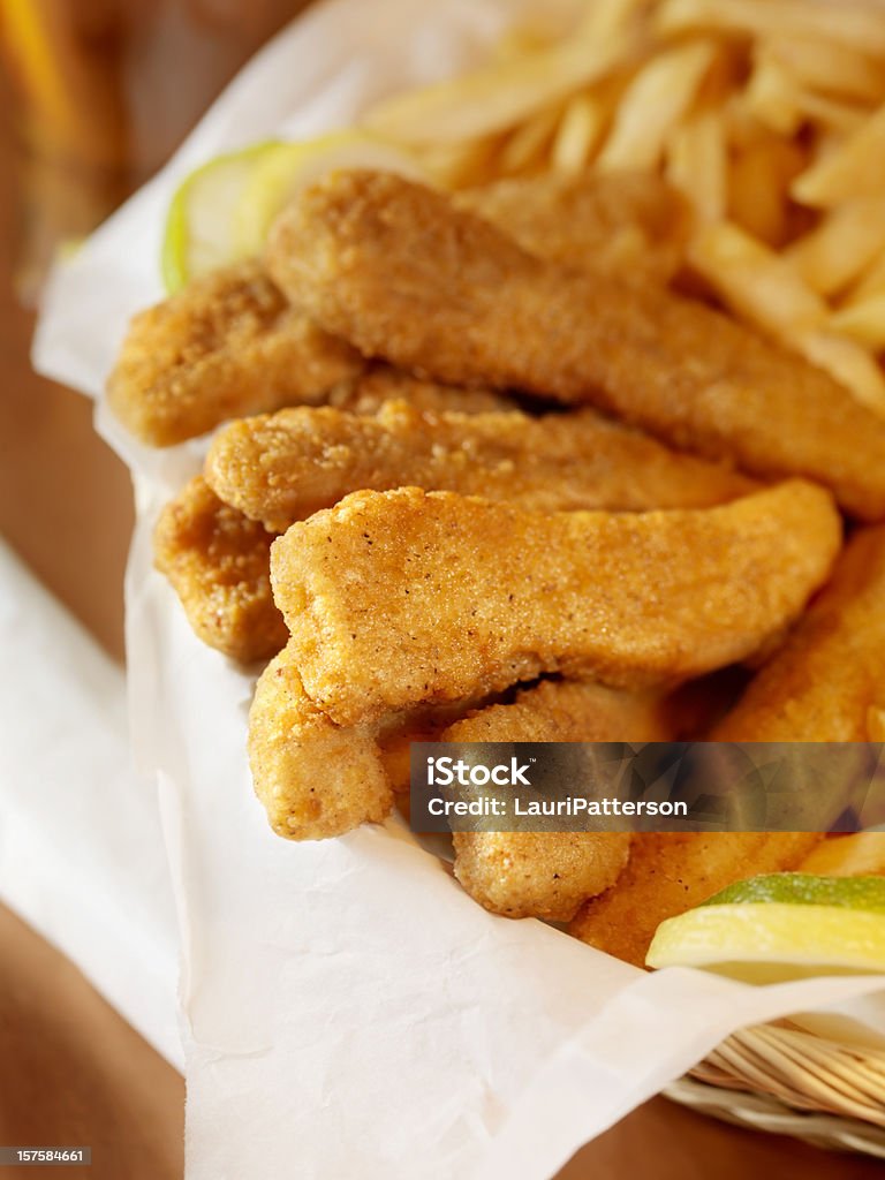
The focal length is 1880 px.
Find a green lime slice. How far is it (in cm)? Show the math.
Pixel: (256, 197)
Edges: (161, 251), (375, 138)
Size in the image = √((375 - 161)² + (251 - 138)²) = 242 px
True size ≈ 4.8 cm
Distance = focal length × true size / size in the image = 1880 × 4.8 / 242 = 37.3 cm
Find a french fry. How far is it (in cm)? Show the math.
Pixel: (500, 91)
Edges: (373, 131), (637, 42)
Size in the image = √((637 - 373)² + (131 - 42)²) = 279 px
True size ≈ 5.9 cm
Distance = focal length × true size / size in the image = 1880 × 5.9 / 279 = 39.8 cm
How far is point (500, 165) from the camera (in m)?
0.408
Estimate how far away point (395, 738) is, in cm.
29.0
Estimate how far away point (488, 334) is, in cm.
33.5
